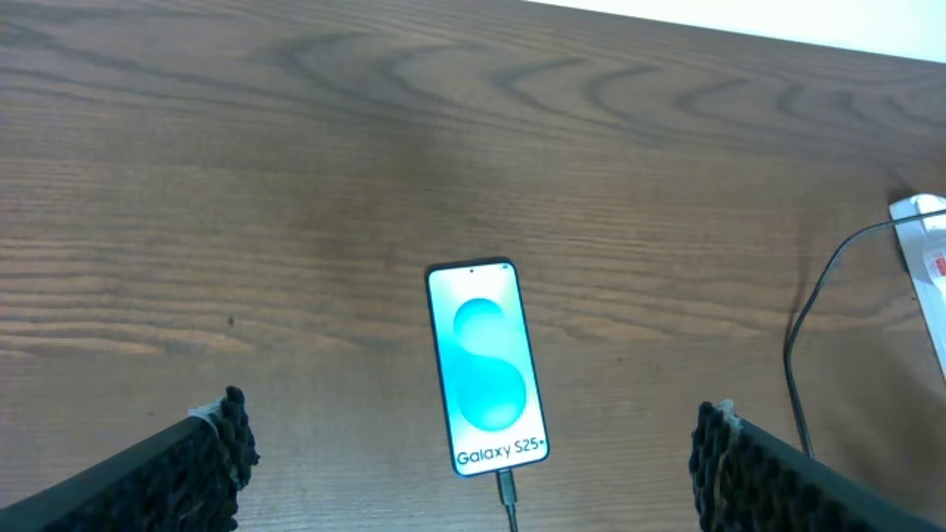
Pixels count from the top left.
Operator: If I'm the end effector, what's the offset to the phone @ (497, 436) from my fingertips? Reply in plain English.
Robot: The three-part move needed to put the fingertips on the phone is 1.5 cm to the right, 19.9 cm down and 19.4 cm forward.
